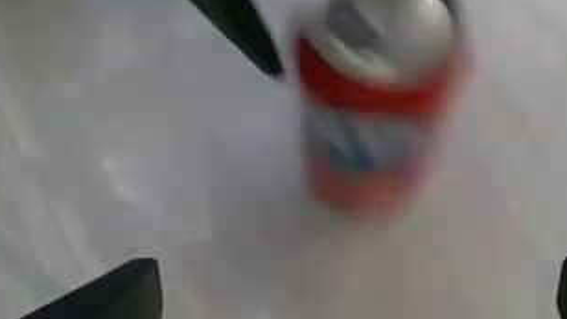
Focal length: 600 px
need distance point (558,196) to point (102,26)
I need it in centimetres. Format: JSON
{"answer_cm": 28.4}

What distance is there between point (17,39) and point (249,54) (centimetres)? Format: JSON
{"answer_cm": 22.9}

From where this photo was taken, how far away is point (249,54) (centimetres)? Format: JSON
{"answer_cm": 20.7}

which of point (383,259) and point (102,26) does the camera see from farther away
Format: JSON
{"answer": "point (102,26)"}

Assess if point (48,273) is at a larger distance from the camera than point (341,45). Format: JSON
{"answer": true}

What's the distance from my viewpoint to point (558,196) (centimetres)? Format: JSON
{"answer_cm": 30.7}

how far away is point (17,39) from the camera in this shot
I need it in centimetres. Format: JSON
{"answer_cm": 37.5}

